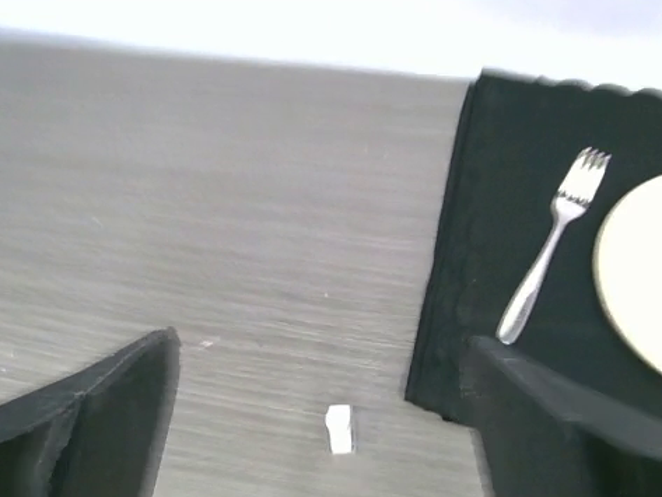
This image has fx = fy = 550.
[request] Camera-to-surface at (368, 149) range? Answer in a sentence.
[reply] The surface at (368, 149) lies at roughly 21.6in from the camera.
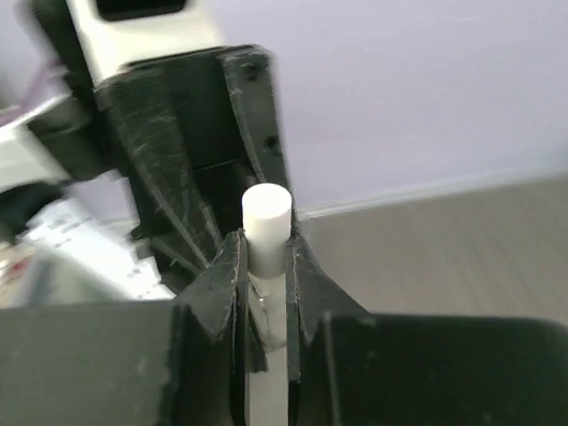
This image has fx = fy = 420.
[request] Camera-to-surface at (359, 300) range? Answer in a sentence.
[reply] The surface at (359, 300) lies at roughly 25.2in from the camera.
